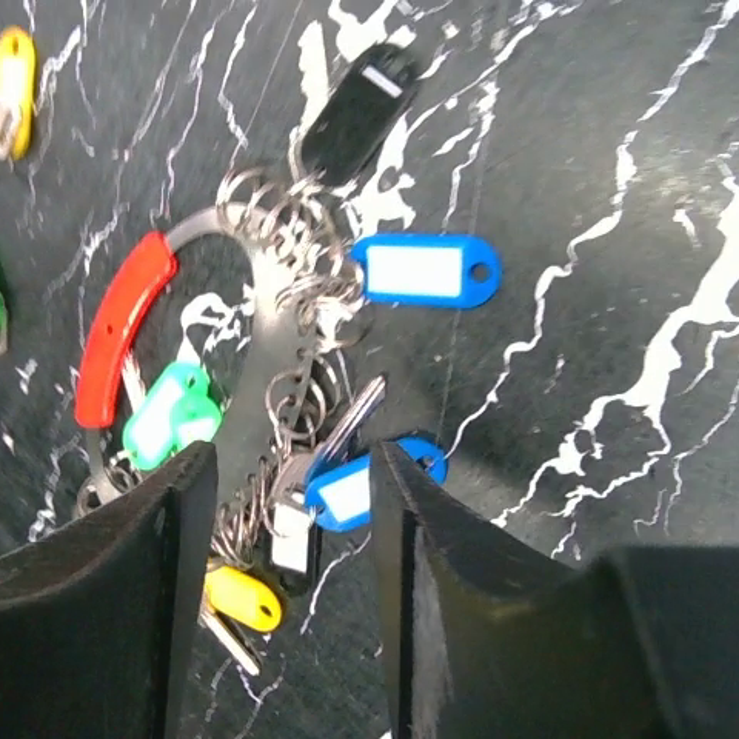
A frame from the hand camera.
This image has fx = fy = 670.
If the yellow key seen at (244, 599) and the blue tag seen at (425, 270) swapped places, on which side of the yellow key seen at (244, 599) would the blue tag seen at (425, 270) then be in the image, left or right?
left

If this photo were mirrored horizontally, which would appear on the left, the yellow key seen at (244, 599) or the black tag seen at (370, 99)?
the black tag

